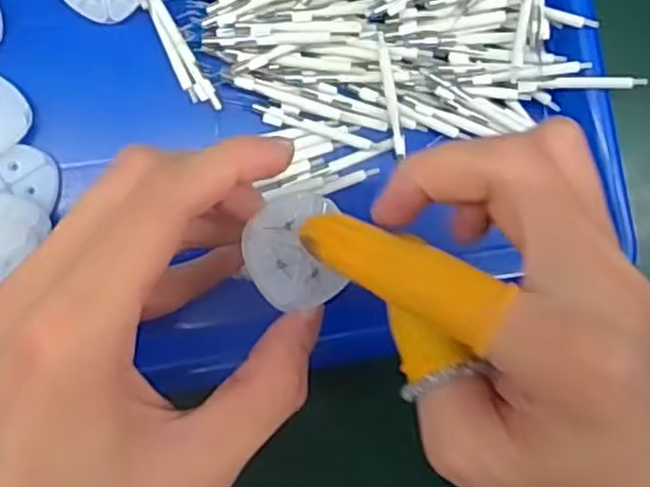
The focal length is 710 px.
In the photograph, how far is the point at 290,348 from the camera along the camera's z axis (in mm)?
219

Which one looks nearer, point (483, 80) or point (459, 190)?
point (459, 190)

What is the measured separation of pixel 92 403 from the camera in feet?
0.611

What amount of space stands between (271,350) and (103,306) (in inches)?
2.25

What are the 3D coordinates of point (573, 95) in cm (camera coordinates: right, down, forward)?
(11.4, -6.8, 31.7)

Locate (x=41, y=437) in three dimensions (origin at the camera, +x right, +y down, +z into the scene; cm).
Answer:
(-7.1, 4.8, 18.4)

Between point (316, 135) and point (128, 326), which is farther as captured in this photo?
point (316, 135)

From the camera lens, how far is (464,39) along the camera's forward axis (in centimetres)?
31.4

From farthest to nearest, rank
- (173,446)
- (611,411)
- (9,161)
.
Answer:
1. (9,161)
2. (173,446)
3. (611,411)

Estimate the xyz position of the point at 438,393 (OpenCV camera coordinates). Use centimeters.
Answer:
(3.3, 4.2, 21.0)

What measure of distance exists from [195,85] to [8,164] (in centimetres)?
8.1

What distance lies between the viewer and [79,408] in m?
0.185

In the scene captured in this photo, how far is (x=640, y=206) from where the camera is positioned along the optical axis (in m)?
0.344

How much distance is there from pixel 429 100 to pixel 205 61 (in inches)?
3.94

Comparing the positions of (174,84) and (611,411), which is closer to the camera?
(611,411)

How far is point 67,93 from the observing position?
11.62 inches

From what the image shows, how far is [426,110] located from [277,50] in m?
0.072

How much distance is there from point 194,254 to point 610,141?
7.39 inches

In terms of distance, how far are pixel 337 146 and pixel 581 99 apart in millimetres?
114

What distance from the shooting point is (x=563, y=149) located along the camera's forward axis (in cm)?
19.4

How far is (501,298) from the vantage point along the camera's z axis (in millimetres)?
187

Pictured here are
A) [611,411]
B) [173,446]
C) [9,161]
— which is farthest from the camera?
[9,161]

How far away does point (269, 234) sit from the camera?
0.732 feet
